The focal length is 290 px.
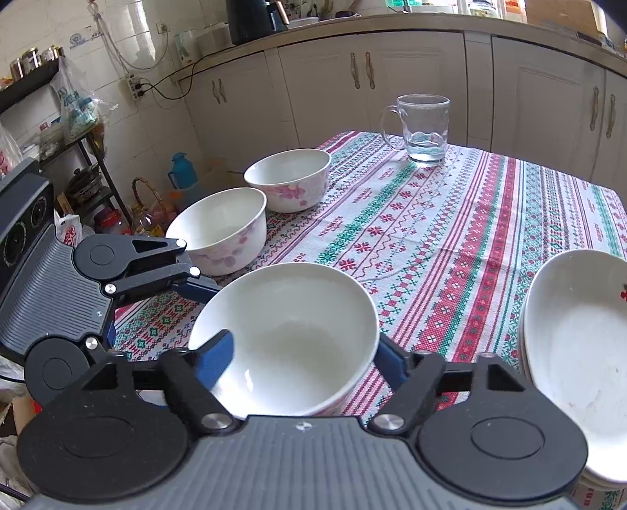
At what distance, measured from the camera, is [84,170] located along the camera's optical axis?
1.080 metres

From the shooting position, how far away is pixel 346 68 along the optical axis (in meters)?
0.868

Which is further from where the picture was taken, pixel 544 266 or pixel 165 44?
pixel 165 44

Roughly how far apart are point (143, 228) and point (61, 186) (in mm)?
638

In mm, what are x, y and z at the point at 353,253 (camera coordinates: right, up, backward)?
(47, 16, -276)

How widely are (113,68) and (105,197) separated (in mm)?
779

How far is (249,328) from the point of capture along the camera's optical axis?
0.178 meters

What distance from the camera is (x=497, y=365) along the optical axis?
2.98 inches

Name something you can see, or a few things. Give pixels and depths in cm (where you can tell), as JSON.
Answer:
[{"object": "white bowl", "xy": [281, 337], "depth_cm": 17.8}, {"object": "glass mug", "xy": [423, 128]}]

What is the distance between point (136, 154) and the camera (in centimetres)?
137.9

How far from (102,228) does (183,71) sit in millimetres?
995

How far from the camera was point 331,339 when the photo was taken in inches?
6.50

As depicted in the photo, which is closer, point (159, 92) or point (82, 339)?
point (82, 339)

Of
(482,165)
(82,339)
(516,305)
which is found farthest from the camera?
(482,165)

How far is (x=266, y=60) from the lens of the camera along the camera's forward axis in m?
1.012

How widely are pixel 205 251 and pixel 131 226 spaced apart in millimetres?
1271

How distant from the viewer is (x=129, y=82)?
45.49 inches

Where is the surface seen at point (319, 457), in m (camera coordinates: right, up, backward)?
(0.003, -0.033, -0.044)
